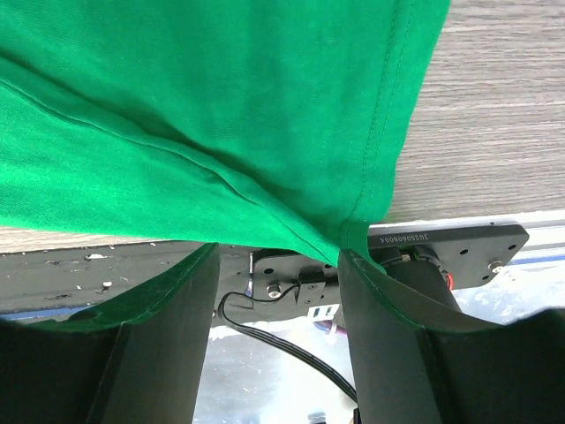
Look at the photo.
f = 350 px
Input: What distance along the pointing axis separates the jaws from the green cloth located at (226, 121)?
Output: about 1.4 in
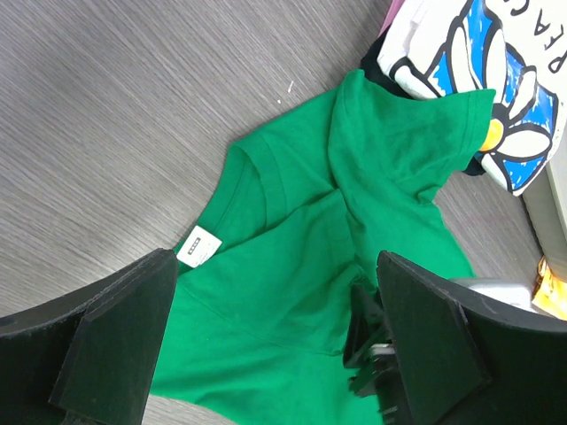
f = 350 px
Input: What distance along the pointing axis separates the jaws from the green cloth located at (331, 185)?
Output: about 6.1 in
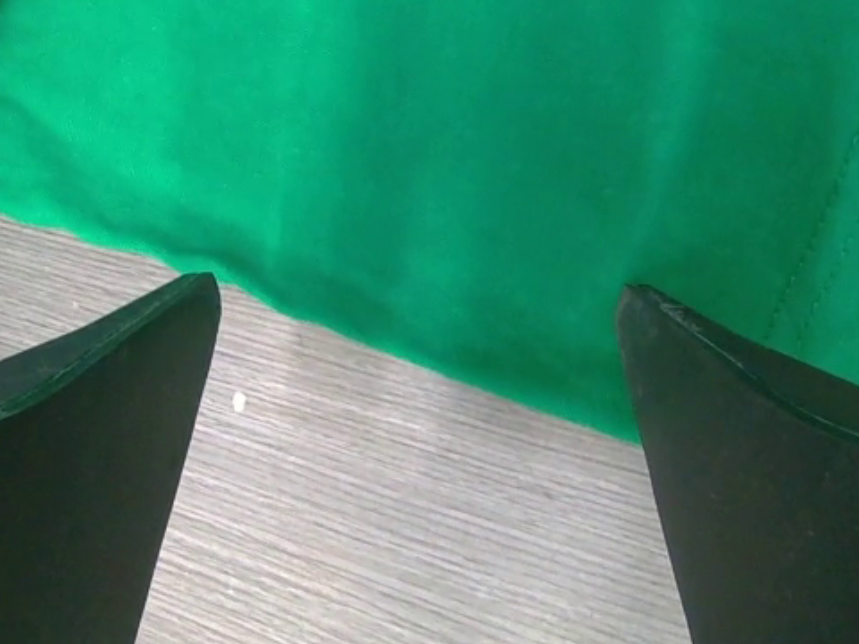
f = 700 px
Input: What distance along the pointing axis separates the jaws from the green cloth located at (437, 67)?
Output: about 1.8 in
